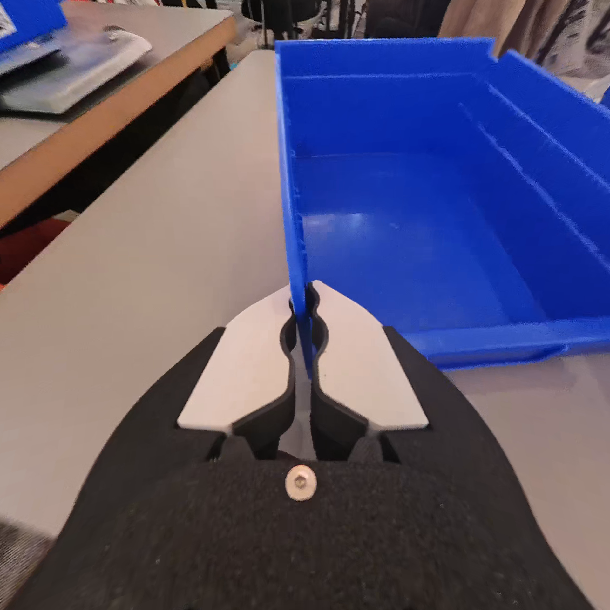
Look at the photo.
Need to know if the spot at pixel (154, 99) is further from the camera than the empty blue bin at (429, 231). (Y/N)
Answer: Y
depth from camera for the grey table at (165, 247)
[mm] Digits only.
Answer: 240
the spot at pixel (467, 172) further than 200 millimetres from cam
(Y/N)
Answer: Y
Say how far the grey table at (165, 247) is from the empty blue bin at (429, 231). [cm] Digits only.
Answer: 25
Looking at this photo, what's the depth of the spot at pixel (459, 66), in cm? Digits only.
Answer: 25
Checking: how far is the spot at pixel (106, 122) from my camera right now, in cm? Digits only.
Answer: 30
